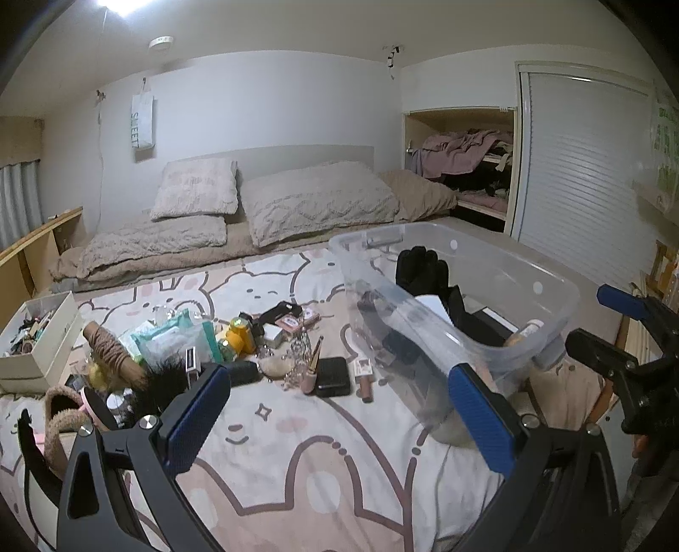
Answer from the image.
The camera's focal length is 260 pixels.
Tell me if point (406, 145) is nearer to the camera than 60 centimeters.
no
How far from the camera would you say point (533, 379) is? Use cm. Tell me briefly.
In camera coordinates, point (533, 379) has a depth of 34.9 centimeters.
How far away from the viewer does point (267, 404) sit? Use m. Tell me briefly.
The estimated depth of point (267, 404) from the camera is 0.383 meters.
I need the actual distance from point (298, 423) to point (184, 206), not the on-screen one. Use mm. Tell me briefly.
Point (184, 206) lies at a distance from point (298, 423) of about 953 millimeters.
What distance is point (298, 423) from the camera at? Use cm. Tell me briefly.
Looking through the camera, point (298, 423) is about 35.1 centimeters away.
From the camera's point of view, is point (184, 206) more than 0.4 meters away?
yes
